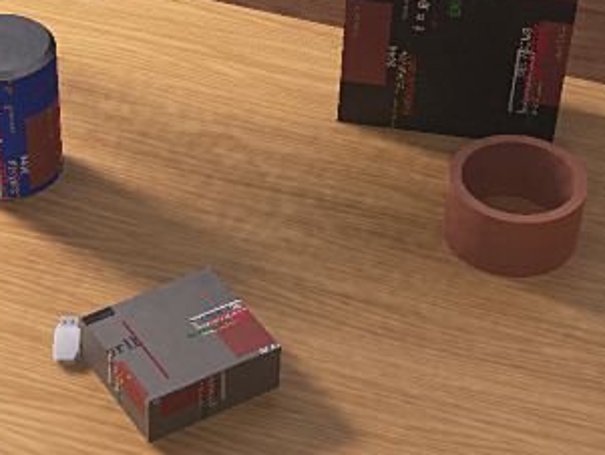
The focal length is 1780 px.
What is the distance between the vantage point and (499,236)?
116.9cm

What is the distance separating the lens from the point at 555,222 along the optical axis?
1.164 m

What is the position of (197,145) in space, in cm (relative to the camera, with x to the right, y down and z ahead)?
(-7.5, -5.9, 128.1)

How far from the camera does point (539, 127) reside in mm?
1284

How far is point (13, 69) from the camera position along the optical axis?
115.7cm

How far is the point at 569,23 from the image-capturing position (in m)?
1.224

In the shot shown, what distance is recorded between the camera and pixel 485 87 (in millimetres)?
1268

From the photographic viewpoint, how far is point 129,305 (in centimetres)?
110.0

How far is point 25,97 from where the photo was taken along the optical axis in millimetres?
1170

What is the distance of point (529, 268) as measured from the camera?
118.5cm
